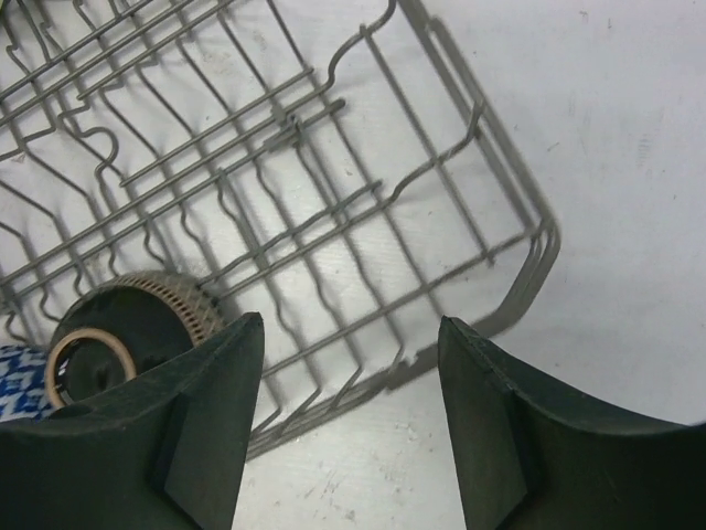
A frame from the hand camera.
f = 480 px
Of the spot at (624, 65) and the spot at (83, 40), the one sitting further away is the spot at (83, 40).
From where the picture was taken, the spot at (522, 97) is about 29.1 centimeters away.
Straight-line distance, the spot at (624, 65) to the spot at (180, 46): 28.4 centimeters.
